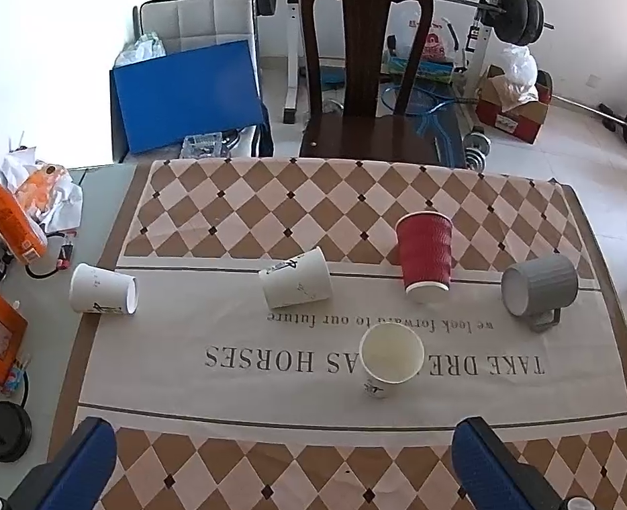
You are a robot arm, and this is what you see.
[request] How far is the spot at pixel (161,369) from me, looking through this camera? Report lengths in cm. Roughly is fine.
[reply] ~52 cm.
[request] What's the z-distance of the spot at pixel (117,319) from the camera? Report lengths in cm. Roughly is fine.
[reply] ~56 cm.
[request] What's the depth of the spot at pixel (516,311) in this frame? Report lengths in cm. Roughly is fine.
[reply] ~57 cm.
[request] Please tell me the depth of the spot at pixel (319,53) as seen from the camera. Report lengths in cm. Roughly is fine.
[reply] ~241 cm.
[request] What's the distance to the spot at pixel (504,230) from the camera position? Report lengths in cm. Roughly is fine.
[reply] ~70 cm.
